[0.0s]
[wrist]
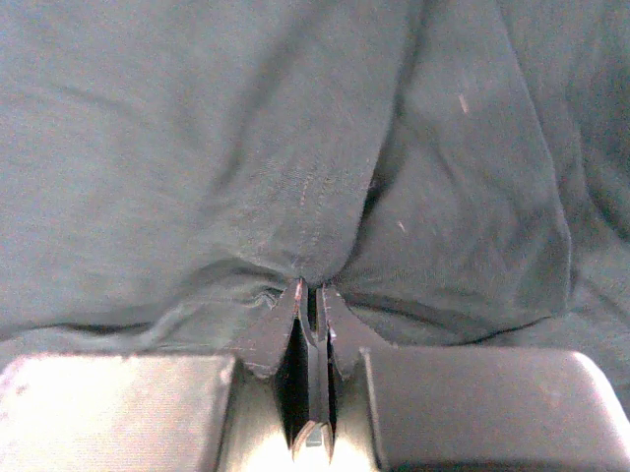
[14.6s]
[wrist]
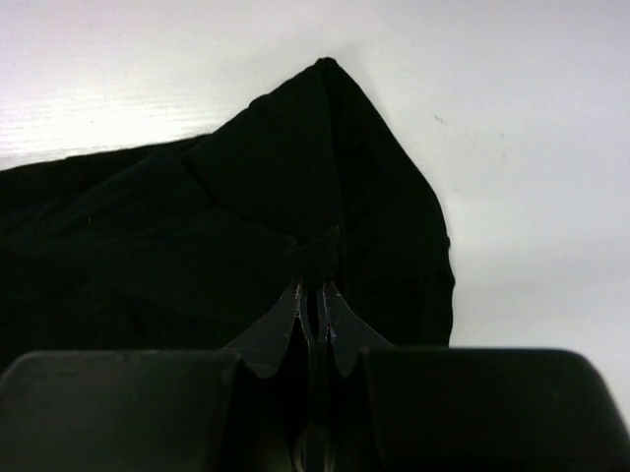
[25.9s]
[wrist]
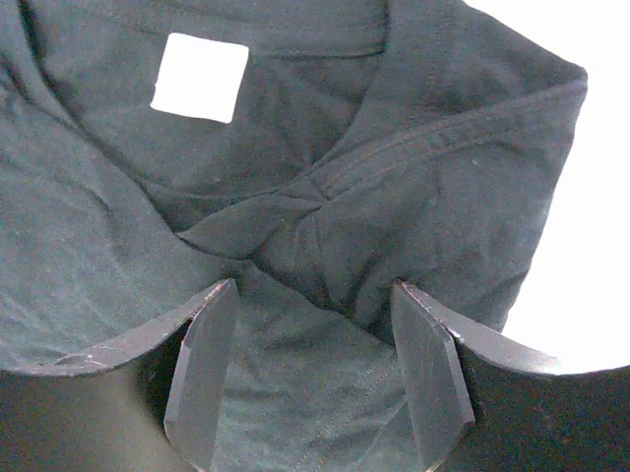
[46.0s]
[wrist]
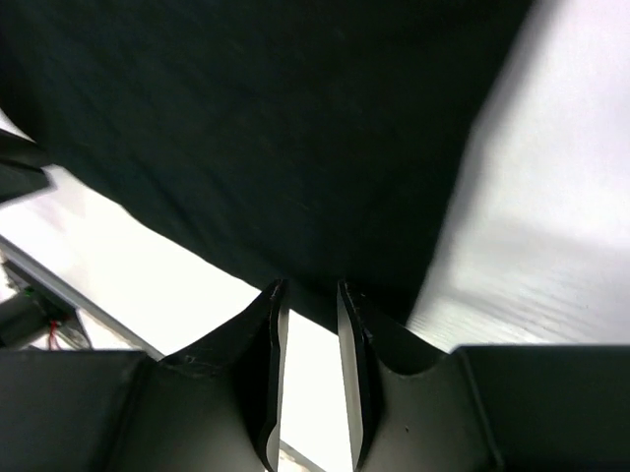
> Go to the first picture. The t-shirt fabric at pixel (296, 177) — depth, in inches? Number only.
6.8
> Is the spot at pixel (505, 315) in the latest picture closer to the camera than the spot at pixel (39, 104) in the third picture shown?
Yep.
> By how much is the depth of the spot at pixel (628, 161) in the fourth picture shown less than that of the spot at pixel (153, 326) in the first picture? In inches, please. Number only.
4.4
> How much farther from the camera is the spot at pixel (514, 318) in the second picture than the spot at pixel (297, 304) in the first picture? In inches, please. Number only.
6.4
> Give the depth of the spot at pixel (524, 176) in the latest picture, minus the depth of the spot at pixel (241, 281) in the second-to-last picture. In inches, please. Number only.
-1.7
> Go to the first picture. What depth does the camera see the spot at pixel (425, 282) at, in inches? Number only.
7.1
